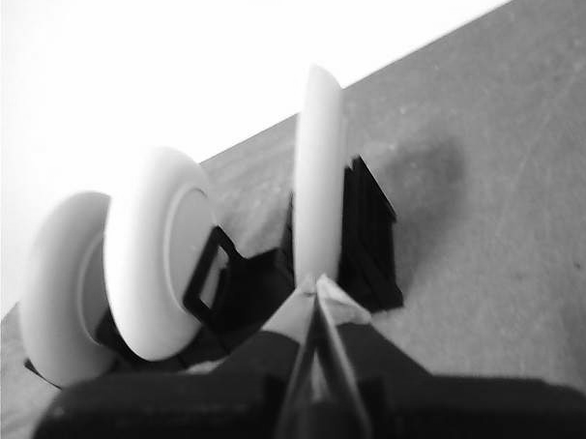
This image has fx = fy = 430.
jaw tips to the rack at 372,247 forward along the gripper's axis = 19 cm
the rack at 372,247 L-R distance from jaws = 4 cm to the right
